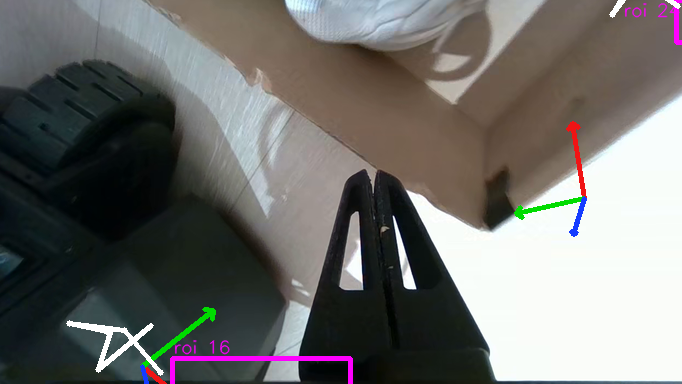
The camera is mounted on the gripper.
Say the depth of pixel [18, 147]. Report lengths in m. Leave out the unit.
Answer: 0.264
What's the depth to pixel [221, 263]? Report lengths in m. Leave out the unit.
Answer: 0.353
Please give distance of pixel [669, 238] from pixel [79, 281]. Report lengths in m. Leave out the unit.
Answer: 0.414
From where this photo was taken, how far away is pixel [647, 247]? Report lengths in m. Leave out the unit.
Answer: 0.267
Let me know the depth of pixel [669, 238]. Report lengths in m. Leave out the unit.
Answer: 0.258
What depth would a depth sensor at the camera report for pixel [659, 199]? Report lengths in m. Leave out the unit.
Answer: 0.248
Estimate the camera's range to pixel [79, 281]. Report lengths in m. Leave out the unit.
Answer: 0.219
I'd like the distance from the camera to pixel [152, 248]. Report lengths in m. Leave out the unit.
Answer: 0.304
